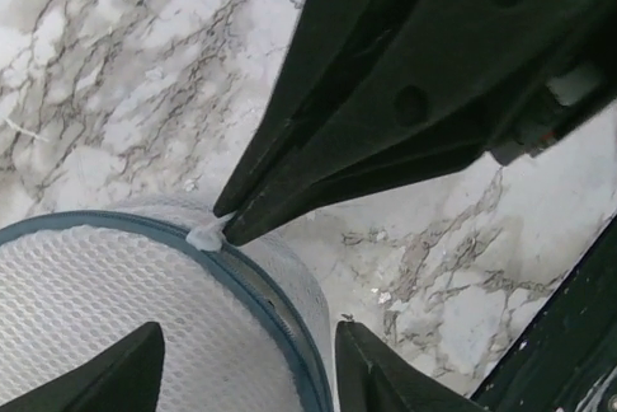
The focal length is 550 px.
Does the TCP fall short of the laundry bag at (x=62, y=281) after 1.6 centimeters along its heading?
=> Yep.
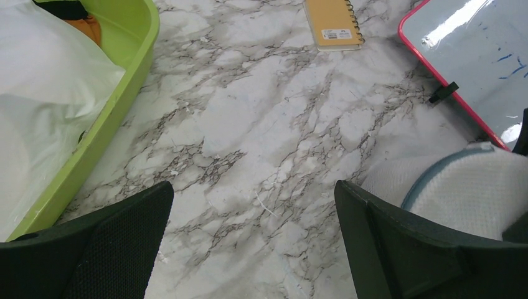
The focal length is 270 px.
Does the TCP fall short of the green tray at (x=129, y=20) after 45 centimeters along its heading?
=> Nope.
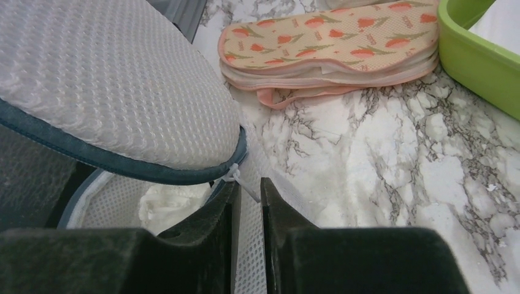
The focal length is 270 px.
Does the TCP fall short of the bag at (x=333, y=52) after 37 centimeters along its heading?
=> Nope.
